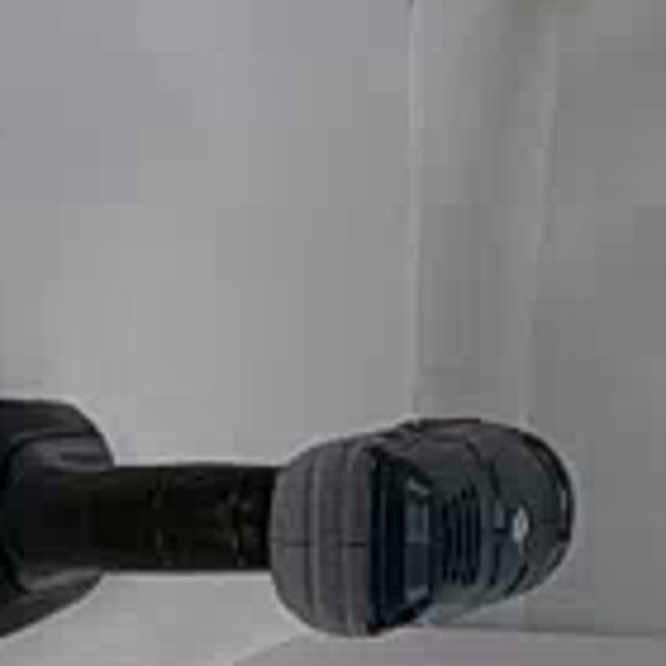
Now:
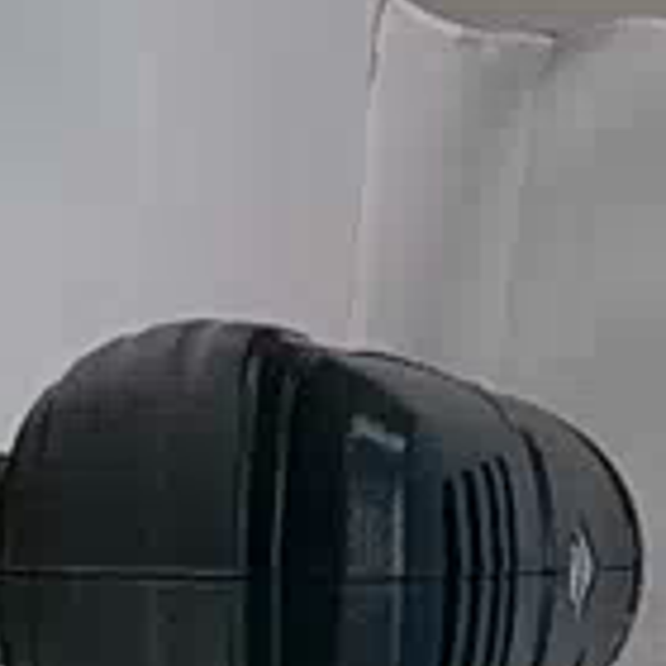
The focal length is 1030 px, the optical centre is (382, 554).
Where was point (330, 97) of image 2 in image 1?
[375, 34]
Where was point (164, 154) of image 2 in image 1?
[258, 145]
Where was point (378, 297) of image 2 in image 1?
[429, 206]
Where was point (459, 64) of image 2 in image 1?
out of view
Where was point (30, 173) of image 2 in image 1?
[180, 199]
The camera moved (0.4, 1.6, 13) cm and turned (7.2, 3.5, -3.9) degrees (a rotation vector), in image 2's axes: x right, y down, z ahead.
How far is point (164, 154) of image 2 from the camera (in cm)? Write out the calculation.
Same point in image 1: (258, 145)
Lens distortion: small
With the camera's turn undone = (258, 145) rotated by (-7.2, -3.5, 3.9) degrees = (223, 276)
Disparity in y = 276 - 154 = 122 px
Pixels from centre = 276 - 554 = -278 px
Depth = (focal length · move down - pixels from centre · move ahead) / disparity = (1030 · 1.6 - (-278) · 13) / 122 = (1648 - (-3614)) / 122 = 5262 / 122 = 43.1 cm
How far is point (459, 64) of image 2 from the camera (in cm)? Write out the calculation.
Same point in image 1: out of view, so can't triangulate
Depth ≈ 91.9 cm
